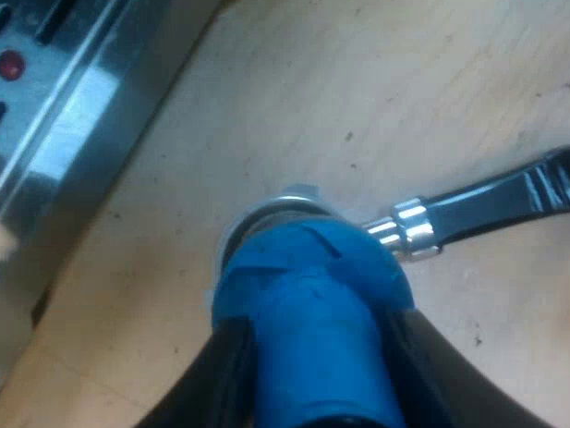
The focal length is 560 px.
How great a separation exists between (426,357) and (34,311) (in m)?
0.194

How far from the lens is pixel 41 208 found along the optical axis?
0.196 metres

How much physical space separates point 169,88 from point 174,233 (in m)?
0.064

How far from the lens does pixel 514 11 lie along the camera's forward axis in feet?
0.854

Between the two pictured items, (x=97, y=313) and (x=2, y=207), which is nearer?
(x=2, y=207)

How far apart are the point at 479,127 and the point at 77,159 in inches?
6.72

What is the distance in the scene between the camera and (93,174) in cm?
21.3

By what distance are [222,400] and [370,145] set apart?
0.606 ft

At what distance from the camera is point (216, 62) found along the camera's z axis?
25.4 cm

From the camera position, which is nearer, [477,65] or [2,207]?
[2,207]

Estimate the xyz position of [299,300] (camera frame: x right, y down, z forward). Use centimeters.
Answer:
(0.3, 1.7, 10.9)

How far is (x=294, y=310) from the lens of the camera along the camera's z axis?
0.106 metres

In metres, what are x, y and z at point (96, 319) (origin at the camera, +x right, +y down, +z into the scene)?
(-0.080, 0.045, 0.240)

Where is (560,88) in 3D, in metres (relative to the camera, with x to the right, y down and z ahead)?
(0.125, -0.057, 0.257)

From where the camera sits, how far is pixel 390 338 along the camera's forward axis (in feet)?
0.332

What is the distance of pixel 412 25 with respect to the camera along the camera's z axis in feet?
0.847

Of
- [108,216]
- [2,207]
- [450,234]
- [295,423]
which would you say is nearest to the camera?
[295,423]

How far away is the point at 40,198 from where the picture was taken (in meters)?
0.195

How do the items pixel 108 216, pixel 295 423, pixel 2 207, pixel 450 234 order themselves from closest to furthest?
pixel 295 423, pixel 2 207, pixel 450 234, pixel 108 216

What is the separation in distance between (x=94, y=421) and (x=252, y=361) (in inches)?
6.41

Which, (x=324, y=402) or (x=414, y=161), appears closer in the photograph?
(x=324, y=402)

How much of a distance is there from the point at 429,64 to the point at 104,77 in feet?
0.465

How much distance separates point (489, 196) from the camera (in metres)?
0.225
